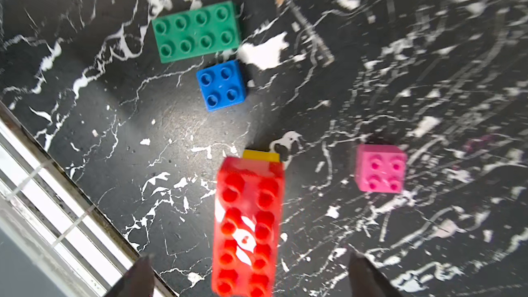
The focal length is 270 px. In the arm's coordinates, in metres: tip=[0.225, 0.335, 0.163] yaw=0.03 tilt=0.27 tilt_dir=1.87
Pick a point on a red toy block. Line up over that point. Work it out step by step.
Red toy block: pixel (250, 180)
Spot straight below the gripper: (261, 218)
Gap right in the picture ≈ -0.004 m
Gap up in the picture ≈ 0.017 m
Picture right, in the arm's axes = (cos(yaw), sin(yaw)) = (cos(0.03), sin(0.03)) = (1.000, 0.030)
Picture up, in the arm's axes = (-sin(yaw), cos(yaw)) = (-0.030, 1.000)
Move = gap right * picture right + gap up * picture up = -0.004 * (1.000, 0.030) + 0.017 * (-0.030, 1.000) = (-0.005, 0.017) m
New position = tip + move = (0.225, 0.335) + (-0.005, 0.017) = (0.220, 0.352) m
Length of the move = sqrt((-0.005)^2 + 0.017^2) = 0.018 m
Lined up to begin with (within 0.02 m)? 0.018 < 0.02, so yes
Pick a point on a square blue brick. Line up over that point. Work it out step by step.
Square blue brick: pixel (221, 80)
Spot straight below the gripper: (261, 218)
Gap right in the picture ≈ -0.038 m
Gap up in the picture ≈ 0.050 m
Picture right, in the arm's axes = (cos(yaw), sin(yaw)) = (cos(0.03), sin(0.03)) = (1.000, 0.030)
Picture up, in the arm's axes = (-sin(yaw), cos(yaw)) = (-0.030, 1.000)
Move = gap right * picture right + gap up * picture up = -0.038 * (1.000, 0.030) + 0.050 * (-0.030, 1.000) = (-0.040, 0.049) m
New position = tip + move = (0.225, 0.335) + (-0.040, 0.049) = (0.185, 0.384) m
Length of the move = sqrt((-0.040)^2 + 0.049^2) = 0.063 m
Lined up to begin with (within 0.02 m)? 0.063 >= 0.02, so no
